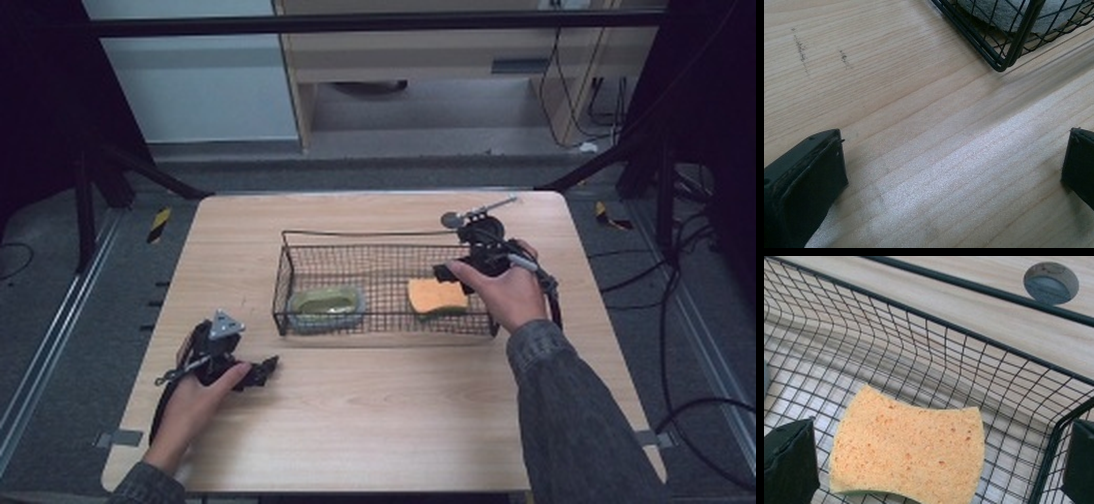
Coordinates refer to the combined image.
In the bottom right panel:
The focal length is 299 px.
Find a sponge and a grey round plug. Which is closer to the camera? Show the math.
Sponge: at (909, 452), depth ≈ 19.5 cm
Grey round plug: at (1049, 281), depth ≈ 27.3 cm
Depths: 19.5 < 27.3
Answer: sponge
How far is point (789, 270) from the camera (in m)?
0.290
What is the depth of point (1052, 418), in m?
0.227
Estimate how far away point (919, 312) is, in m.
0.173
